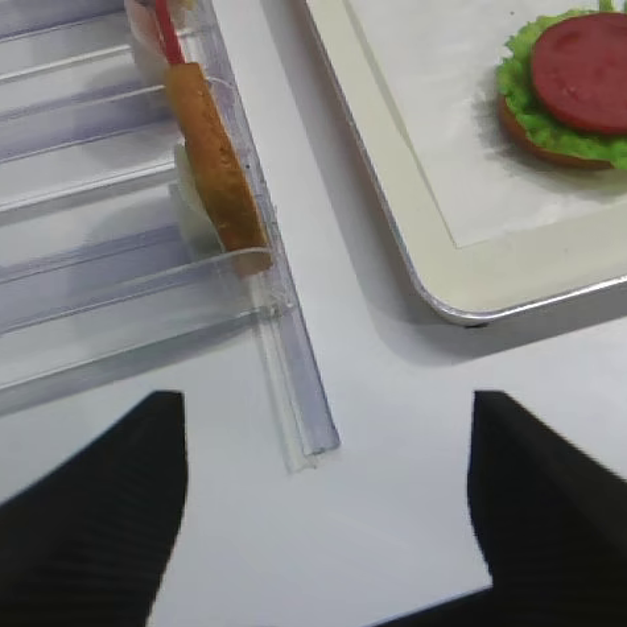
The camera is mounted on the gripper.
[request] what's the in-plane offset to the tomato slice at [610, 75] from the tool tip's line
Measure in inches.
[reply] Move 6.0 inches right and 1.9 inches up.
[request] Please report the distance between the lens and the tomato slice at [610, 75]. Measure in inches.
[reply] Estimated at 13.5 inches.
